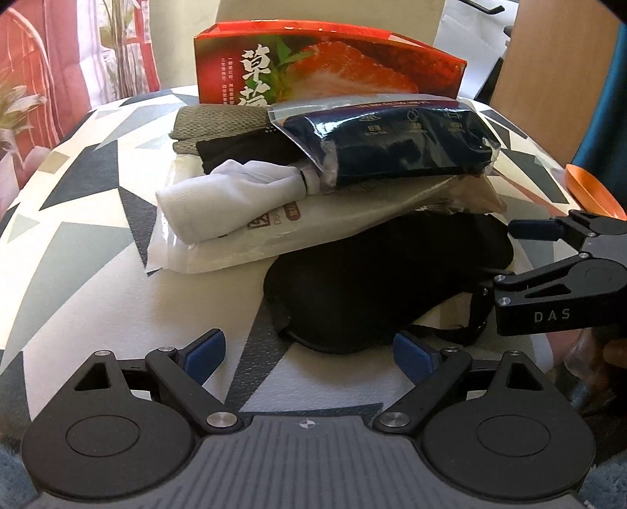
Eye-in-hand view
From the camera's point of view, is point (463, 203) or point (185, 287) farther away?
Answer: Point (463, 203).
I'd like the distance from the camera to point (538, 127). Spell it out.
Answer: Twenty inches.
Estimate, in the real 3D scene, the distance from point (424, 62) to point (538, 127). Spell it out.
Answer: Twenty inches.
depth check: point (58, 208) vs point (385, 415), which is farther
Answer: Point (58, 208).
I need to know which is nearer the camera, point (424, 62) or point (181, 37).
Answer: Point (424, 62).
